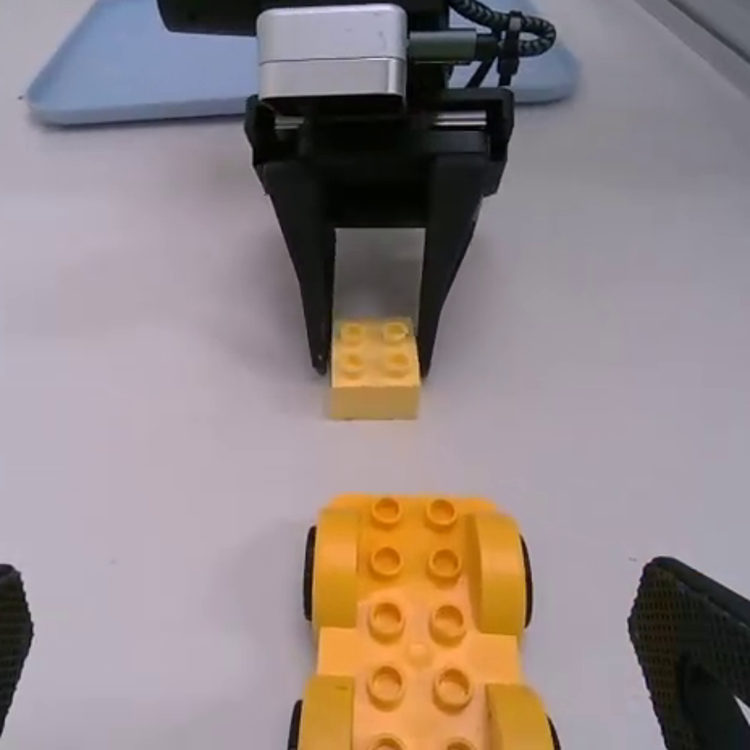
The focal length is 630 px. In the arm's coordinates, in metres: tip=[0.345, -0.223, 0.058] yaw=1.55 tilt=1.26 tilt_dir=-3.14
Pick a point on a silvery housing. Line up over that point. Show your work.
Silvery housing: pixel (332, 55)
Where the gripper would land: (361, 732)
Error right in the image: about 0.005 m (measured in the arm's xy plane; from this camera angle, the point appears left of the landing spot)
Error up in the image: about 0.138 m
Image right, in the arm's axes = (cos(yaw), sin(yaw)) = (cos(1.55), sin(1.55)) = (0.021, 1.000)
Image up, in the arm's axes = (-sin(yaw), cos(yaw)) = (-1.000, 0.021)
Move = error right * image right + error up * image up = 0.005 * (0.021, 1.000) + 0.138 * (-1.000, 0.021) = (-0.138, 0.008) m
New position = tip + move = (0.345, -0.223) + (-0.138, 0.008) = (0.207, -0.215) m
Distance to move = sqrt((-0.138)^2 + 0.008^2) = 0.138 m
Lined up to begin with (within 0.02 m)? 0.138 >= 0.02, so no
